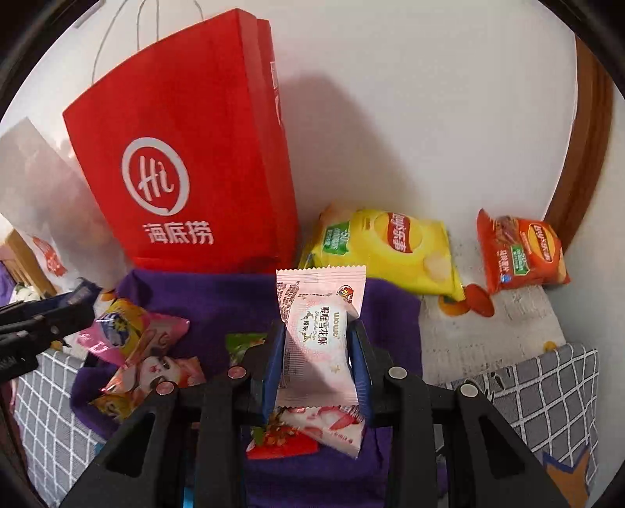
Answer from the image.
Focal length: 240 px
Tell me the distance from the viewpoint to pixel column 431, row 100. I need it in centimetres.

around 21.4 cm

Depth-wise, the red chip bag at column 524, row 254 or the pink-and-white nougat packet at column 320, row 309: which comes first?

the pink-and-white nougat packet

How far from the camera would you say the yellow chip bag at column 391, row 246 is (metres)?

around 0.255 m

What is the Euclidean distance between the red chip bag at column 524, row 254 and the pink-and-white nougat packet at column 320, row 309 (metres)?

around 0.314 m

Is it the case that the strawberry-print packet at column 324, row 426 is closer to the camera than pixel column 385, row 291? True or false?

true

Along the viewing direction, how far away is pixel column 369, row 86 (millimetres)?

around 214 mm

